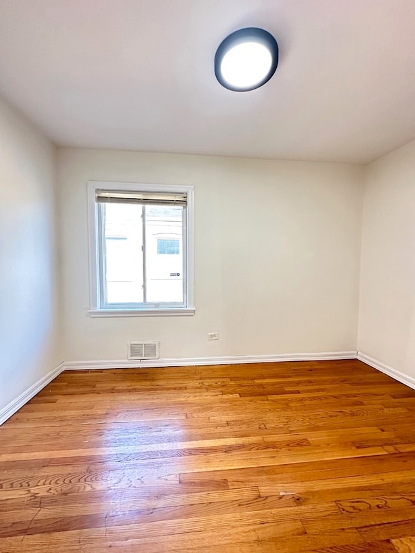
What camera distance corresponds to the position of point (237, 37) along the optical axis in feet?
3.98

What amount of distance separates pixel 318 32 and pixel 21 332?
117 inches

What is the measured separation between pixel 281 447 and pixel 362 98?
2.62 m

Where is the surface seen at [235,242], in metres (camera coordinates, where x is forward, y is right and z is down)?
(2.77, 0.34, -0.41)

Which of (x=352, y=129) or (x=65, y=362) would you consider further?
(x=65, y=362)

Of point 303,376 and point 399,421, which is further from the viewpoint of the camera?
point 303,376

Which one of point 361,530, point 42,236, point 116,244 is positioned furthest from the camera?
point 116,244

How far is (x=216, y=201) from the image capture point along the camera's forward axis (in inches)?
107

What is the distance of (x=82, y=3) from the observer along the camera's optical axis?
1.09 meters

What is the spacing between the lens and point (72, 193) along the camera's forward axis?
254 centimetres

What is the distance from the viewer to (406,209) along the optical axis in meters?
2.41

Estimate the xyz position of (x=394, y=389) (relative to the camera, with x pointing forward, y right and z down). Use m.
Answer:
(2.28, 1.90, 1.15)

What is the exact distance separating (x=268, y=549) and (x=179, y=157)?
3.13 meters

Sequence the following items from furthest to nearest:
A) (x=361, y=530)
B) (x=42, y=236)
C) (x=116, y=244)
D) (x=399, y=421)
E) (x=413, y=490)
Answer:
(x=116, y=244) > (x=42, y=236) > (x=399, y=421) > (x=413, y=490) > (x=361, y=530)

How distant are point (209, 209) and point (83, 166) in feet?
4.91

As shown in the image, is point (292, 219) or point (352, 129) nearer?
point (352, 129)

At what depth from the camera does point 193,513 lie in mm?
1120

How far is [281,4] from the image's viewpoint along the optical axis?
3.58 ft

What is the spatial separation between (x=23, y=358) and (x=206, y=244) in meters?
2.11

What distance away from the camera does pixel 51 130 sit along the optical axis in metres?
2.18

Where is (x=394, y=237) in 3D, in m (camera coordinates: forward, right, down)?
(2.53, 2.10, -0.44)

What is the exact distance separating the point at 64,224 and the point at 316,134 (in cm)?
284

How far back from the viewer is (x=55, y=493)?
3.98 ft
